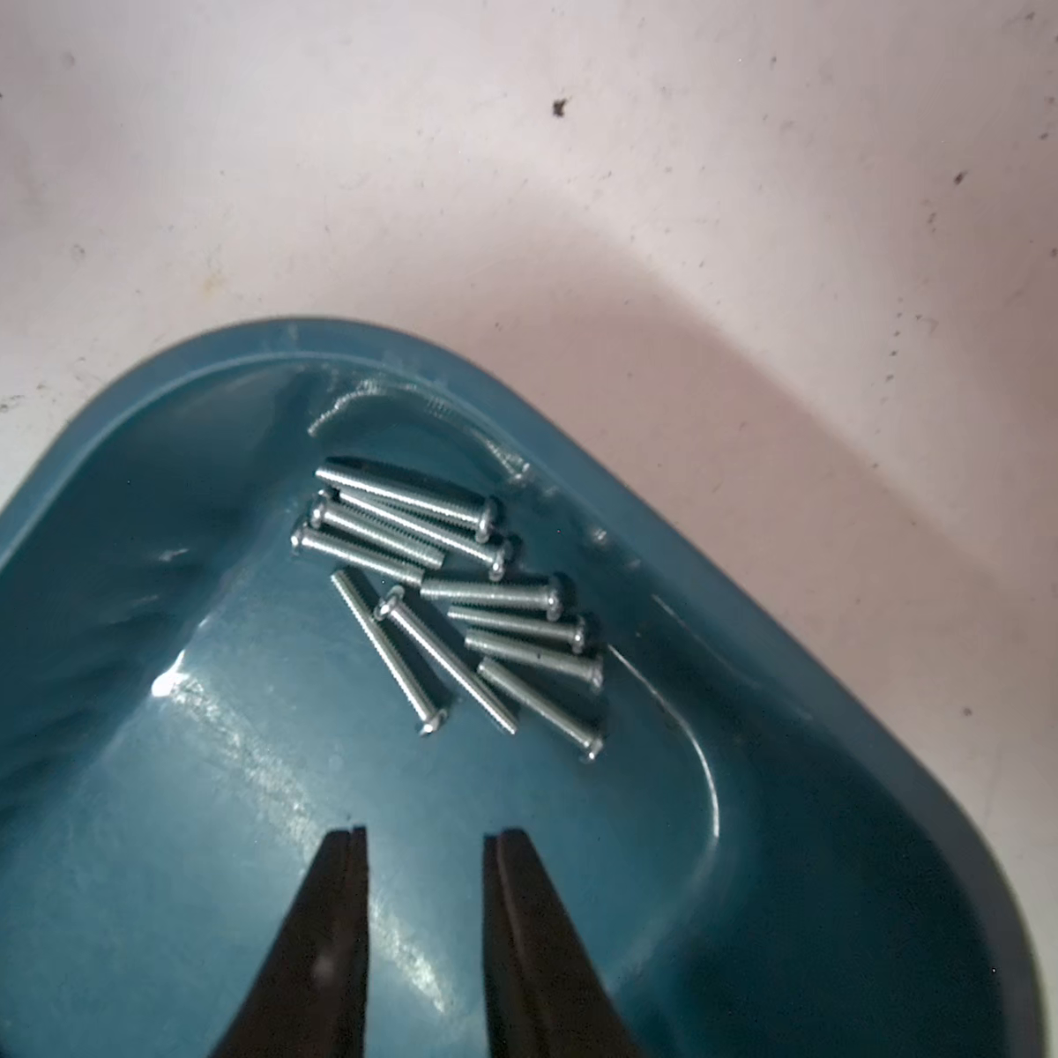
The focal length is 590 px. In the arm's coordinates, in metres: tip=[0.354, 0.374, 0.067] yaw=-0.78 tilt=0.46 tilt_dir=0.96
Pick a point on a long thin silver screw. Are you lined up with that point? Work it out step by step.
Long thin silver screw: pixel (492, 670)
Going straight down, the gripper lands at: (467, 746)
Gap right in the image ~ 0.006 m
Gap up in the image ~ 0.018 m
Image right, in the arm's axes = (cos(yaw), sin(yaw)) = (cos(-0.78), sin(-0.78)) = (0.711, -0.703)
Image up, in the arm's axes = (-sin(yaw), cos(yaw)) = (0.703, 0.711)
Move = gap right * image right + gap up * image up = 0.006 * (0.711, -0.703) + 0.018 * (0.703, 0.711) = (0.017, 0.009) m
Goal = tip + move = (0.354, 0.374) + (0.017, 0.009) = (0.371, 0.383) m
Length of the move = sqrt(0.017**2 + 0.009**2) = 0.019 m
Lined up (within 0.02 m)? 0.019 < 0.02, so yes
